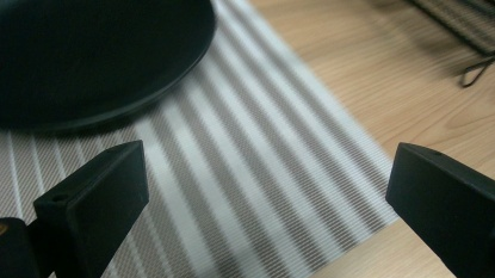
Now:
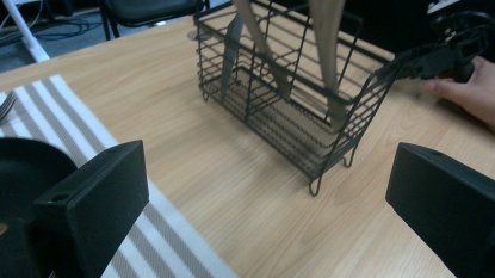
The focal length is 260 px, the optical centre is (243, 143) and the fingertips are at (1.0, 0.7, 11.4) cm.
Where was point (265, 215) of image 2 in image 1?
[403, 91]
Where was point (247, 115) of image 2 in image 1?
out of view
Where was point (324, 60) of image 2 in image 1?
out of view
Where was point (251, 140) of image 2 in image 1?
[389, 18]
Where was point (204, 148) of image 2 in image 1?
[334, 15]
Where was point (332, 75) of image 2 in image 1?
out of view
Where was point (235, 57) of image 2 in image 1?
out of view
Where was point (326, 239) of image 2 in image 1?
[476, 131]
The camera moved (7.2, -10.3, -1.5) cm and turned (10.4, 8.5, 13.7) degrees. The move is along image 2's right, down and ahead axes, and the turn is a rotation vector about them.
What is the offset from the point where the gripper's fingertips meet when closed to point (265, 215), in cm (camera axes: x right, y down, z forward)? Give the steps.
Match in image 1: (403, 91)
Lens distortion: small
With the camera's turn undone = (403, 91) rotated by (-10.4, -8.5, -13.7) degrees = (341, 112)
Parallax in y = 112 - 215 = -103 px
Pixels from centre = 112 - 143 = -31 px
Depth = (focal length * move down - pixels from centre * move ahead) / parallax = (260 * (-10.3) - (-31) * (-1.5)) / (-103) = (-2678 - 46.5) / (-103) = -2724.5 / (-103) = 26.5 cm
Right of the camera = (x - centre x) * depth / focal length = (265 - 243) * 26.5 / 260 = 2.2 cm
Down from the camera = (y - centre y) * depth / focal length = (215 - 143) * 26.5 / 260 = 7.3 cm
Offset = (right, down, depth) - fingertips = (2.2, 7.3, 26.5) - (1.0, 0.7, 11.4) = (1.2, 6.6, 15.1) cm
Between the fingers? no
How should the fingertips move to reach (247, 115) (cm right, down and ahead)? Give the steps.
Match in image 1: out of view, so can't triangulate
Depth ~ 30.5 cm
Right of the camera = (x - centre x) * depth / focal length = (247 - 243) * 30.5 / 260 = 0.5 cm
Down from the camera = (y - centre y) * depth / focal length = (115 - 143) * 30.5 / 260 = -3.3 cm
Offset = (right, down, depth) - fingertips = (0.5, -3.3, 30.5) - (1.0, 0.7, 11.4) = (-0.5, -4.0, 19.1) cm
Between the fingers? no
